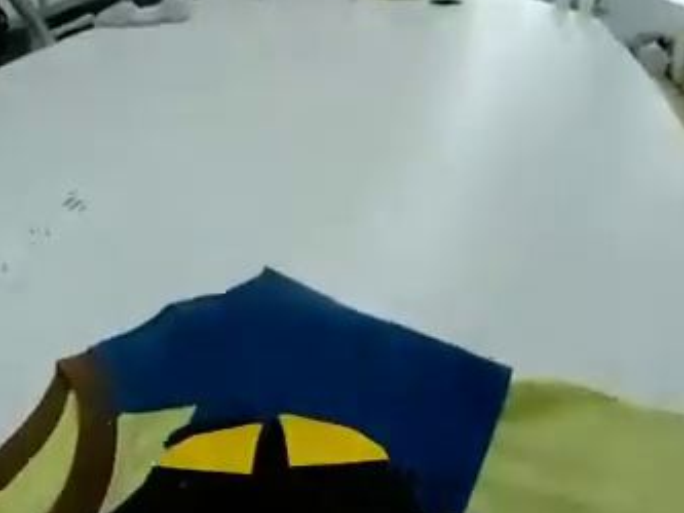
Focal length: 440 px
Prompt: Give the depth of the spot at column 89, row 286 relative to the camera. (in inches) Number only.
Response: 9.3

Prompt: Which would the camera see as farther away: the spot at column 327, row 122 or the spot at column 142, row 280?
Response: spot at column 327, row 122

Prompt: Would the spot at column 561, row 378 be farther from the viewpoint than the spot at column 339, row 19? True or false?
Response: False

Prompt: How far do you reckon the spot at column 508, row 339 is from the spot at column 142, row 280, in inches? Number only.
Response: 8.5

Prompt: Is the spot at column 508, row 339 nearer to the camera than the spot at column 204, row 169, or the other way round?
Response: spot at column 508, row 339

